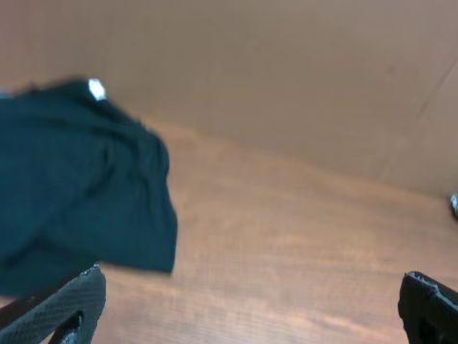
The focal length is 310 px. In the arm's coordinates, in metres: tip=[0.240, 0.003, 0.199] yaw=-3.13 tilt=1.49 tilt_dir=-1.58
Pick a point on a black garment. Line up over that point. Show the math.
Black garment: at (59, 204)
Where the gripper would land: below the image
Error right in the image: about -0.167 m
Error up in the image: about 0.209 m
Image right, in the arm's axes = (cos(yaw), sin(yaw)) = (cos(-3.13), sin(-3.13)) = (-1.000, -0.012)
Image up, in the arm's axes = (-sin(yaw), cos(yaw)) = (0.012, -1.000)
Move = error right * image right + error up * image up = -0.167 * (-1.000, -0.012) + 0.209 * (0.012, -1.000) = (0.170, -0.207) m
New position = tip + move = (0.240, 0.003) + (0.170, -0.207) = (0.410, -0.204) m
Distance to move = sqrt(0.170^2 + (-0.207)^2) = 0.268 m
Already lined up (within 0.02 m)? 0.268 >= 0.02, so no
